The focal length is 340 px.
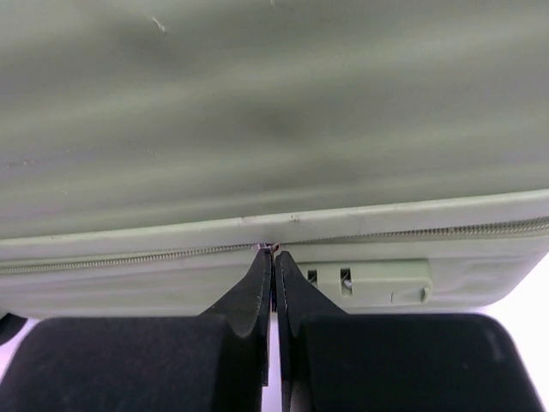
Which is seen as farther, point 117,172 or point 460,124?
point 117,172

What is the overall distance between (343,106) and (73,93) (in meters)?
0.098

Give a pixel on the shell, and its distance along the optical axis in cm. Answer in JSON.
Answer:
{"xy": [274, 103], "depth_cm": 11.9}

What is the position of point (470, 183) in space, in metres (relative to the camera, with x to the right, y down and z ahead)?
(0.077, -0.011, 0.135)

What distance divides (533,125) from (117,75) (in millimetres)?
142

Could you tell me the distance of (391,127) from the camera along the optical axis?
122 mm

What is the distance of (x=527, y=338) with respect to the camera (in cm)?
22.3

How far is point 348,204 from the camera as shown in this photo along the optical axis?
0.492 feet

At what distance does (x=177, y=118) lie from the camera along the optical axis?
0.421 ft

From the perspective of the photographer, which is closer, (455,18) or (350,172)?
(455,18)

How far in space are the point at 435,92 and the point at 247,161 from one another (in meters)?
0.074

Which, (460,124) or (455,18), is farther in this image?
(460,124)

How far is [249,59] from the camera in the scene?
10.6cm

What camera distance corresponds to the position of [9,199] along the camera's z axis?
0.167 meters

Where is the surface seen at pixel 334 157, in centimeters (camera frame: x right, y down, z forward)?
(2.1, -2.1, 13.6)

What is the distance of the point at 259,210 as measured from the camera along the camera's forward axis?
0.527 ft

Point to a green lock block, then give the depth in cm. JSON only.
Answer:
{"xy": [369, 279], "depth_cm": 15.9}

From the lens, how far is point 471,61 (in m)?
0.098

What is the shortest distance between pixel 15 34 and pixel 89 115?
3.3cm
